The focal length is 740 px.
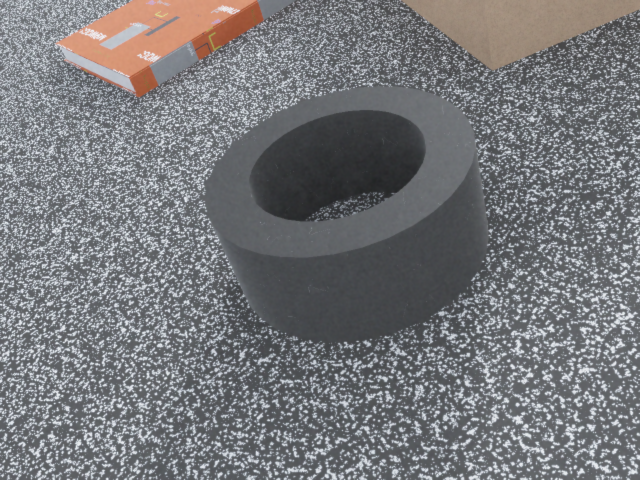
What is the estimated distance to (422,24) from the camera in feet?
1.591

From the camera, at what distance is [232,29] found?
1.780ft

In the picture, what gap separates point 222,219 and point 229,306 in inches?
1.97

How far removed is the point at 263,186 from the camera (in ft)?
1.081

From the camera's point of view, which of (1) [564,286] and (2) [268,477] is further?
(1) [564,286]

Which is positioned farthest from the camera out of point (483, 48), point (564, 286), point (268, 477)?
point (483, 48)

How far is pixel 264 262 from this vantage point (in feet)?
0.910

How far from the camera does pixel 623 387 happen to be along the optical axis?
9.79 inches

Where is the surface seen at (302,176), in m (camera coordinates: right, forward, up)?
(-0.008, 0.350, 0.030)

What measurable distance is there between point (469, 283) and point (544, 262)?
3.1 centimetres

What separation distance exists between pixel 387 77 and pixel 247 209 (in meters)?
0.185

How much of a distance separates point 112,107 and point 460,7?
24.6 cm

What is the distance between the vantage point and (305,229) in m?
0.278

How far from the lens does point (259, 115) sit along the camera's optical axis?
0.451 metres

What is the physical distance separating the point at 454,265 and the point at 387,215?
3.8cm

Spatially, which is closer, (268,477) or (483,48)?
(268,477)

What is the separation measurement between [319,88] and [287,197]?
13.2cm

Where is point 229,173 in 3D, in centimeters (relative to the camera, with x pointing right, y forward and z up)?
(-4.0, 32.1, 2.9)

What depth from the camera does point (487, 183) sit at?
1.138 ft

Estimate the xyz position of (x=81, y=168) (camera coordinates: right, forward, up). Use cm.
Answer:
(-14.9, 45.9, 4.5)

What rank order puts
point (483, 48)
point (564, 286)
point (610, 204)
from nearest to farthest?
point (564, 286)
point (610, 204)
point (483, 48)

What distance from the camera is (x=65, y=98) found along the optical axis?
545 mm

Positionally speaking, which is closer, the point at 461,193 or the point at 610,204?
the point at 461,193
